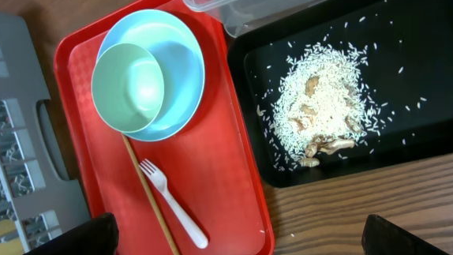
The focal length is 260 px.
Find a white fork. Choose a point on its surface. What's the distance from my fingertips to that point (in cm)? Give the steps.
Where the fingertips would meet: at (239, 226), depth ≈ 9.5 cm
White fork: at (150, 169), depth ≈ 39.6 cm
Forward = object depth − fingertip depth = 39.6 − 9.5 = 30.1 cm
Right of the fingertips ≈ -13.8 cm
Down from the fingertips ≈ 2.3 cm
Total distance = √(forward² + right² + down²) = √(30.1² + (-13.8)² + 2.3²) = 33.2 cm
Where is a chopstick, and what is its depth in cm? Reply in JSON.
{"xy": [125, 139], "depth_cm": 40.4}
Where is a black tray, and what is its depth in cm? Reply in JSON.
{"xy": [443, 58], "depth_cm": 27.3}
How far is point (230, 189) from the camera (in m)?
0.36
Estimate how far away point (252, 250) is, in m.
0.36
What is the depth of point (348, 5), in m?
0.28
